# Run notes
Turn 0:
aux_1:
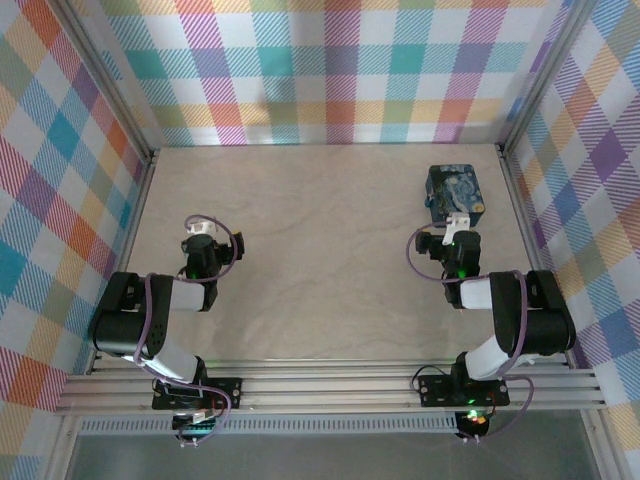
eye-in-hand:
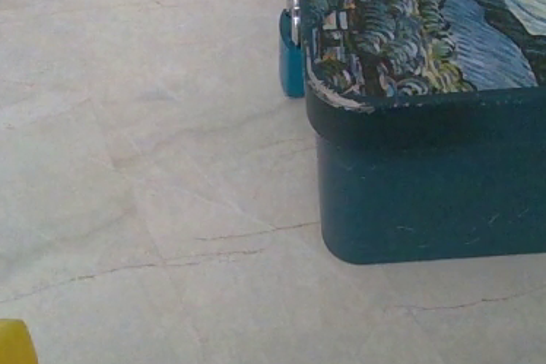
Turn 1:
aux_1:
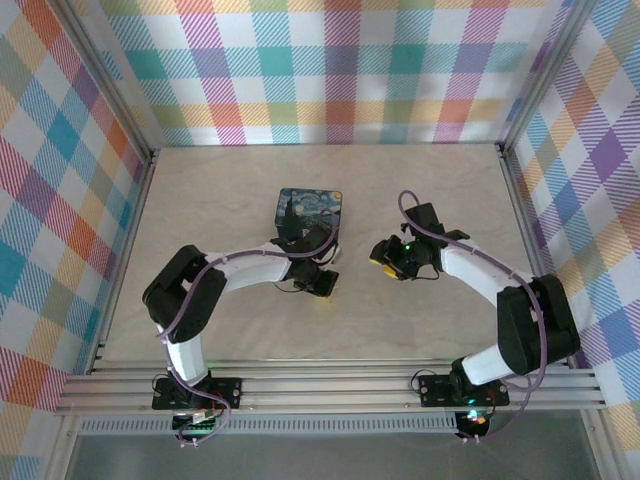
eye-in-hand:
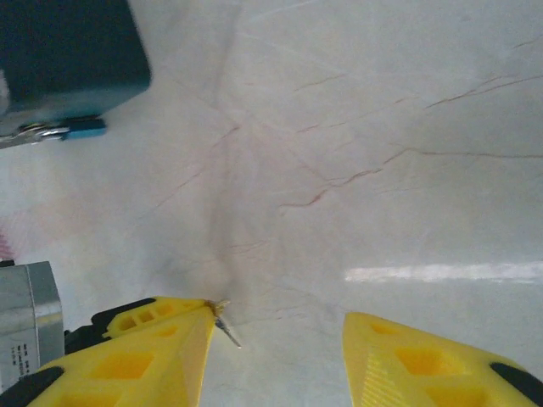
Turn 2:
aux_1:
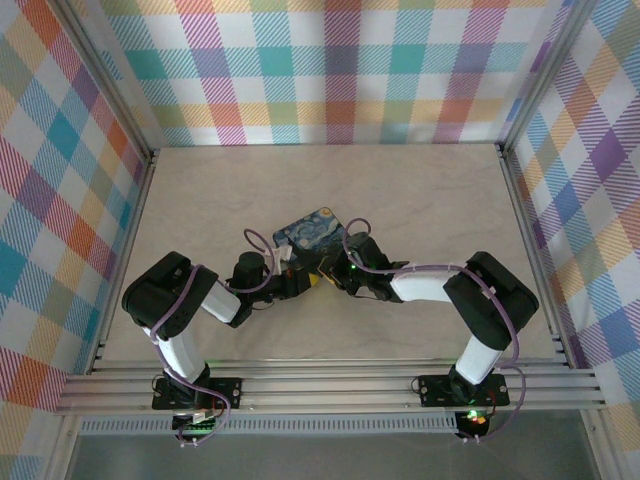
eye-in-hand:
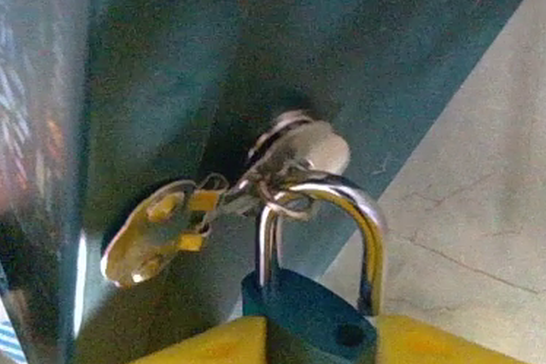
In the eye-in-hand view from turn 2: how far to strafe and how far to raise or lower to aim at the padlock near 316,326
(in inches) left: 0.0 inches, up: 0.3 inches
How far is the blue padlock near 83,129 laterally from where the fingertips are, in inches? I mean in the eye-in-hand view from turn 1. left: 5.1 inches
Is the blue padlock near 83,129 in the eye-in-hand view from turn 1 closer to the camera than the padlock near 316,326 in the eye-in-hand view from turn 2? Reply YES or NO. NO
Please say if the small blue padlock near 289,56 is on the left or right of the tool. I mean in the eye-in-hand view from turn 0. left
